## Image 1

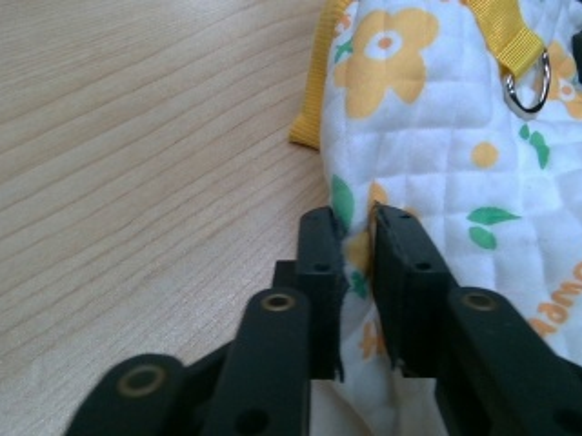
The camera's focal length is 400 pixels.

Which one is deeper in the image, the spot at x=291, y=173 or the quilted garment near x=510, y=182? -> spot at x=291, y=173
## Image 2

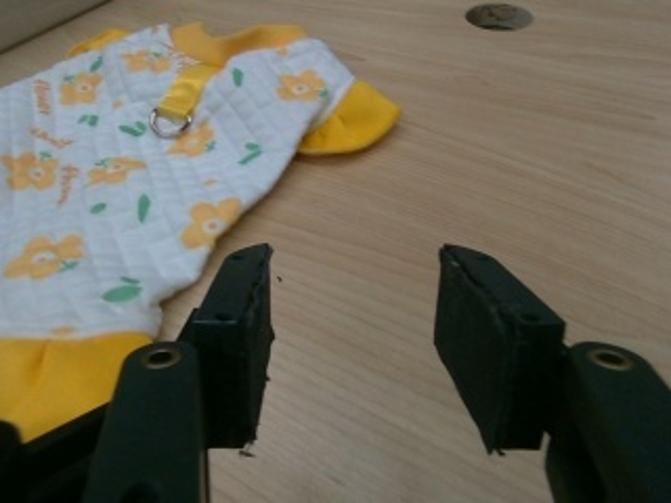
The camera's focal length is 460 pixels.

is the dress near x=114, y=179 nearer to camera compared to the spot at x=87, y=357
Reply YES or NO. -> NO
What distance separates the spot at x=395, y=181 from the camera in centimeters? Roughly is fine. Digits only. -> 23
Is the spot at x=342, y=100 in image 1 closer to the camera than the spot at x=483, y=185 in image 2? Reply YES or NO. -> YES
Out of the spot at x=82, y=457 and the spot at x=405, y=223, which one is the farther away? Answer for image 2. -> spot at x=405, y=223
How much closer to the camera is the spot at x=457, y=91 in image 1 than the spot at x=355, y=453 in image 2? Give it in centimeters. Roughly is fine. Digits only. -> 6
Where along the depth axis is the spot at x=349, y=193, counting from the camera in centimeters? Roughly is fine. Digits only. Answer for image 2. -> 22
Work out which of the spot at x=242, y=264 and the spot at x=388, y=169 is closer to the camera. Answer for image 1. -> spot at x=388, y=169
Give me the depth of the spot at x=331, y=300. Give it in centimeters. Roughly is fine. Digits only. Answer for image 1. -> 7
